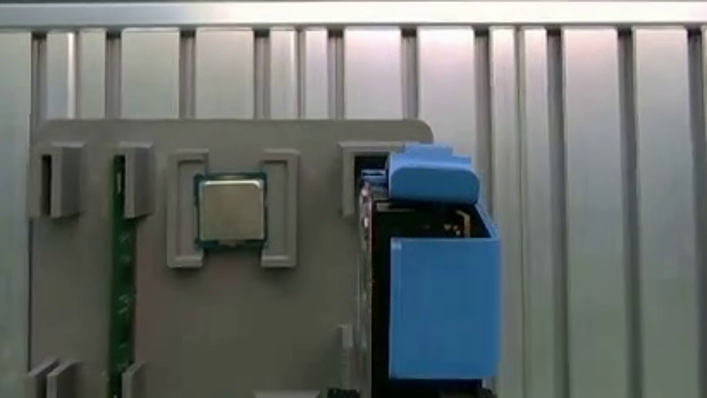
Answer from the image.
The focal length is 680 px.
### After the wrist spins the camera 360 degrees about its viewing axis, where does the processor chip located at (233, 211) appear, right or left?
left

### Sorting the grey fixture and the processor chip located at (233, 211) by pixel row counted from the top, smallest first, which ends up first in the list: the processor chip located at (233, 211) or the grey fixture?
the processor chip

